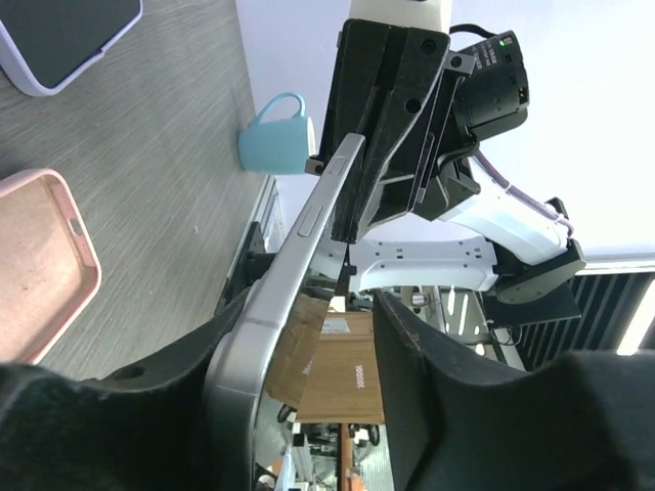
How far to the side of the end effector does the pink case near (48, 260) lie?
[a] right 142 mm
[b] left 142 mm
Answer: b
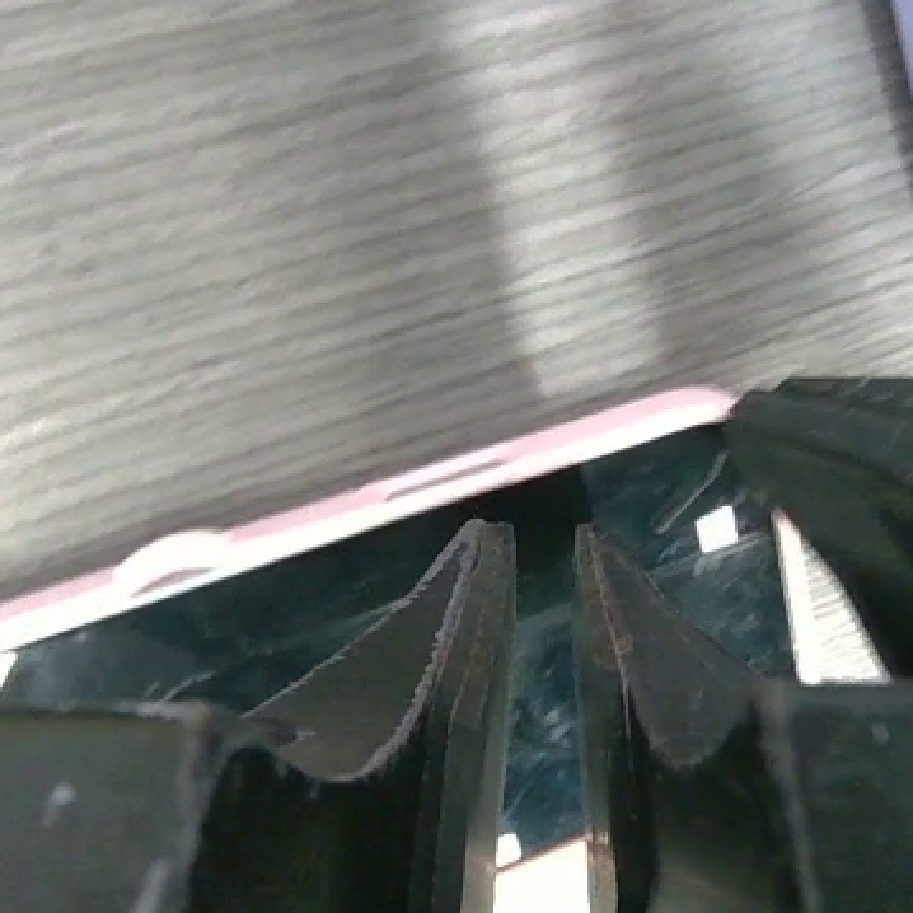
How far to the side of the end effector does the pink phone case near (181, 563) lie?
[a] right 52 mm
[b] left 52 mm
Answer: b
